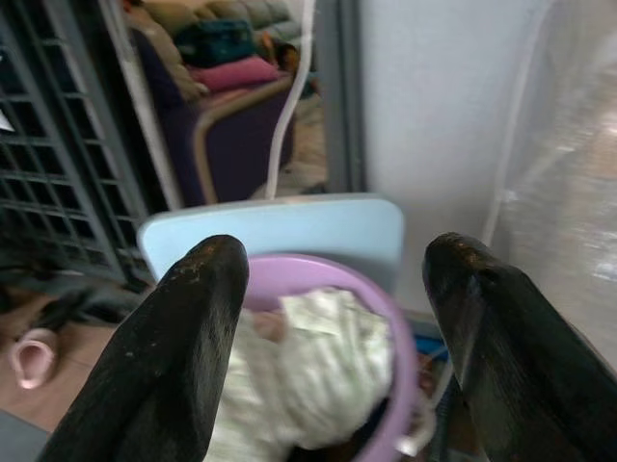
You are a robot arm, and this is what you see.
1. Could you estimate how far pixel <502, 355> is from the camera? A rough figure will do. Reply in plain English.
I'd say 66 millimeters.
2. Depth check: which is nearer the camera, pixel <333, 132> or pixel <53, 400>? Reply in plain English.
That would be pixel <333, 132>.
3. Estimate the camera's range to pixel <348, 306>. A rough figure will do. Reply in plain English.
Around 436 millimeters.
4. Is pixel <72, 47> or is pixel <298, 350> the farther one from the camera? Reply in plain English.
Pixel <72, 47> is the farther one.
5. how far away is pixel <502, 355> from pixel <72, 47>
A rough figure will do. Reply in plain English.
Close to 1206 millimeters.
